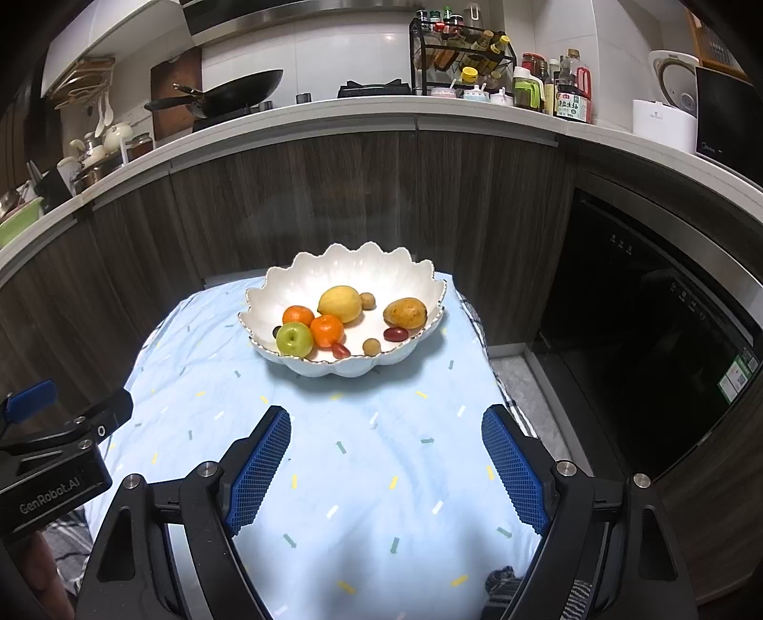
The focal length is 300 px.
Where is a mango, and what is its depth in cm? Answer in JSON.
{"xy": [406, 313], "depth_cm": 37.5}
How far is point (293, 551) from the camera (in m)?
0.19
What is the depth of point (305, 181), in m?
0.57
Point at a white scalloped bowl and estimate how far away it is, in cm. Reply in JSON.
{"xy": [333, 269], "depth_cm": 49.7}
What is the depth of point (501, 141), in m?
0.53
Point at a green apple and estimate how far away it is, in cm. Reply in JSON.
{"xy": [294, 338], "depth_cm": 35.0}
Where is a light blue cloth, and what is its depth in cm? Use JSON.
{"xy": [362, 452], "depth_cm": 27.8}
